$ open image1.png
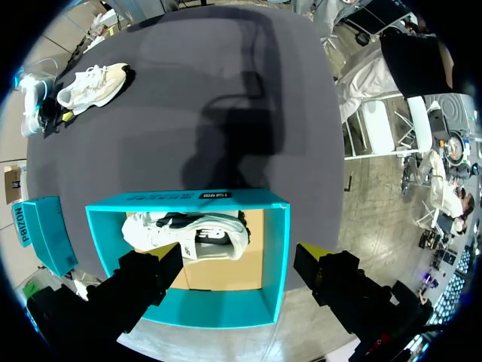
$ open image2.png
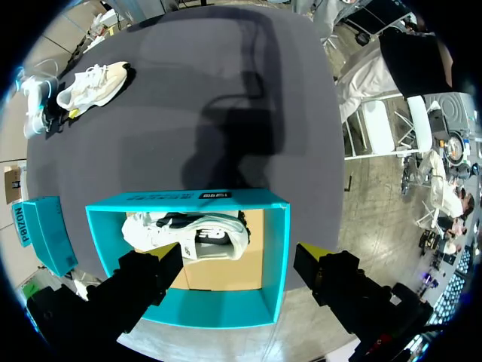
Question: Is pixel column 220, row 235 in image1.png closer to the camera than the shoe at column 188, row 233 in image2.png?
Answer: no

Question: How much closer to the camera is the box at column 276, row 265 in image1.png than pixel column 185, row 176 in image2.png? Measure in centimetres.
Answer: 6.8 cm

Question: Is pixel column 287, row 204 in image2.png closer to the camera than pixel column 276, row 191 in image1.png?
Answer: yes

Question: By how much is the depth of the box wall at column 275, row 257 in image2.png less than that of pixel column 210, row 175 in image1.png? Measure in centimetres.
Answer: 6.7 cm

